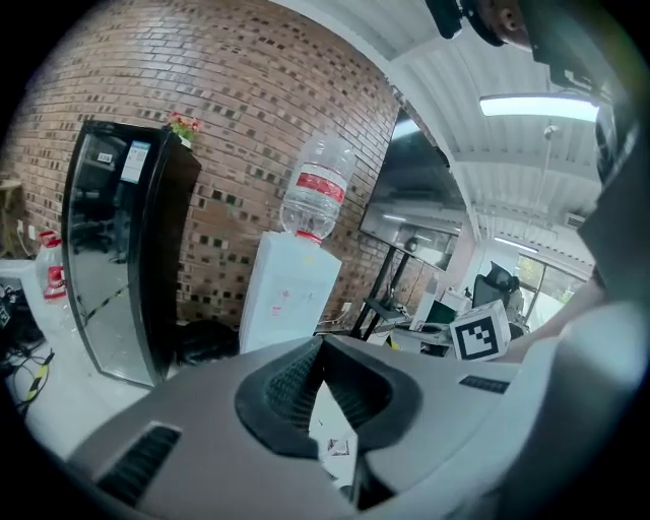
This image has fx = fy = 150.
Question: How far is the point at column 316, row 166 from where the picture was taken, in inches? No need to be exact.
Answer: approximately 21 inches

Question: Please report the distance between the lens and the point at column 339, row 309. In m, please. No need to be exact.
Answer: approximately 1.36 metres

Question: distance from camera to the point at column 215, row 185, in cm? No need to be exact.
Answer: approximately 64 centimetres

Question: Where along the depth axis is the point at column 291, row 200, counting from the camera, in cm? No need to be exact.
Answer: approximately 58 centimetres

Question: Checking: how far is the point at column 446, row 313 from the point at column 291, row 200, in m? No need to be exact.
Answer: approximately 2.13 metres

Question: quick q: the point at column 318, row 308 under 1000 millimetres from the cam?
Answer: yes

